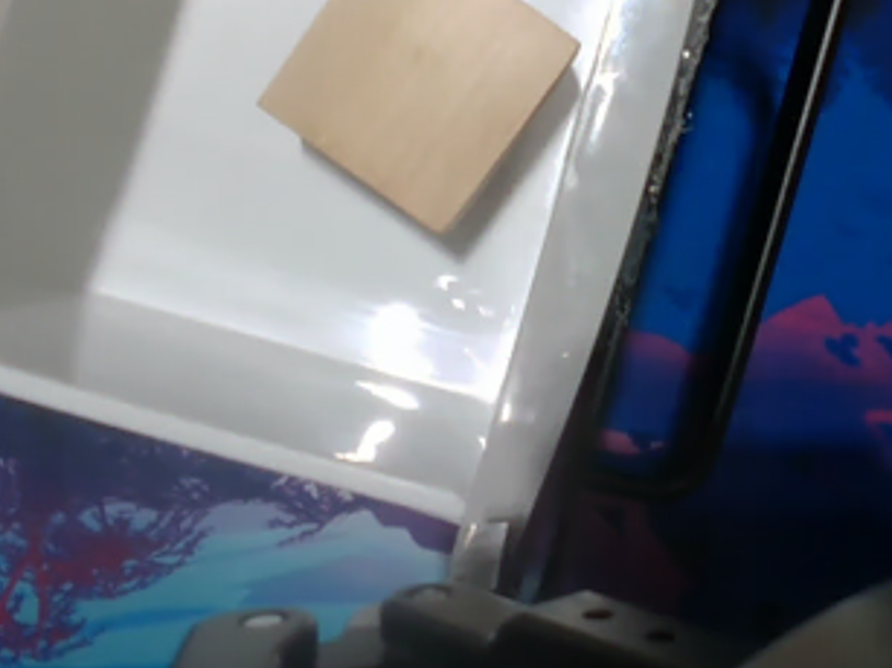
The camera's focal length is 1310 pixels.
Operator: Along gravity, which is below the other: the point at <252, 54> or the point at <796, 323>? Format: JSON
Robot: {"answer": "point at <796, 323>"}
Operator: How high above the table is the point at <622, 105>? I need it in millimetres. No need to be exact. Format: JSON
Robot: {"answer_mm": 187}
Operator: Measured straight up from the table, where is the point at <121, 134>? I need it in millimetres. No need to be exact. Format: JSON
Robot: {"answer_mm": 106}
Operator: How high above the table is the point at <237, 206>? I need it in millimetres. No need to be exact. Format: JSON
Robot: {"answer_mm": 104}
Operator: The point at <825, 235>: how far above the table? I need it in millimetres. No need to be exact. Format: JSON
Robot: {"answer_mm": 0}
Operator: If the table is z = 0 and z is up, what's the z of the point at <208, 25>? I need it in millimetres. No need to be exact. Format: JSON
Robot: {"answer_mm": 105}
